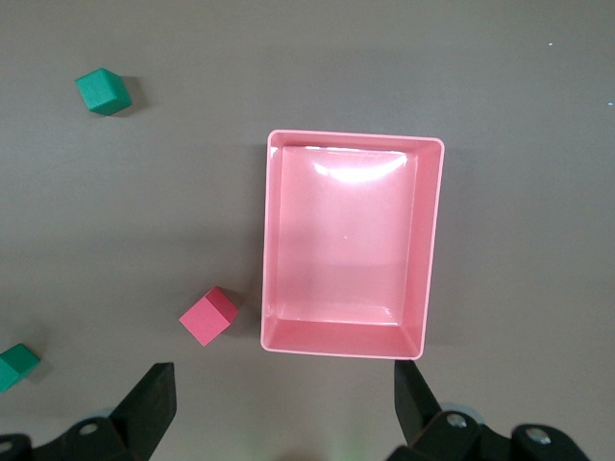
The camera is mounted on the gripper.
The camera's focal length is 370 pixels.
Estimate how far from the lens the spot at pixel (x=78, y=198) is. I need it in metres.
0.627 m.
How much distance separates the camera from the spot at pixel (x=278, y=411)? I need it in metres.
0.674 m.
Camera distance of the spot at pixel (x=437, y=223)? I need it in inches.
24.1 in.
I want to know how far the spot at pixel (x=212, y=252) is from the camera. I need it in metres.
0.633 m.
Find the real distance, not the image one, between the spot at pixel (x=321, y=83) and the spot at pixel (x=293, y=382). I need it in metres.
0.514 m.
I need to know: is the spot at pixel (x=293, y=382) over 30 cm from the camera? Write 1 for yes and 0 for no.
1
